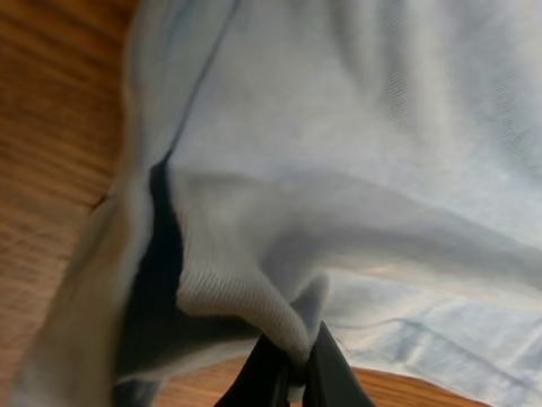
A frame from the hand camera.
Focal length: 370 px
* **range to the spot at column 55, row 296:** 10.8cm
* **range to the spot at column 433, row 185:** 11.7cm
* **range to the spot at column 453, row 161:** 11.5cm
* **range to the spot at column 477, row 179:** 11.9cm
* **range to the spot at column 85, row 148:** 9.6cm
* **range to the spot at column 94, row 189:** 10.0cm
